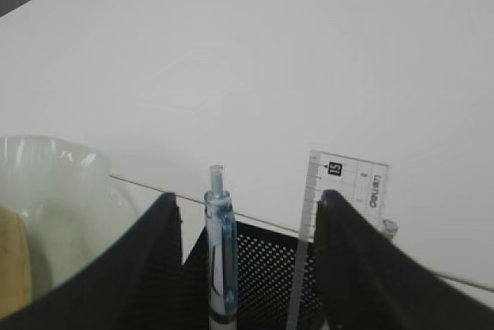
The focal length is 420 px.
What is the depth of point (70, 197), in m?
0.310
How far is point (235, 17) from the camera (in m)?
0.582
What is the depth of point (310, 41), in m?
0.511
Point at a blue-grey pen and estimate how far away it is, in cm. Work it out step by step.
Position in the image: (220, 230)
Edges: (208, 251), (236, 250)
Apparent size = sqrt((236 - 208)**2 + (251 - 250)**2) = 28 px
True size ~ 1.2 cm
Depth = focal length * true size / apparent size = 420 * 1.2 / 28 = 18.0 cm
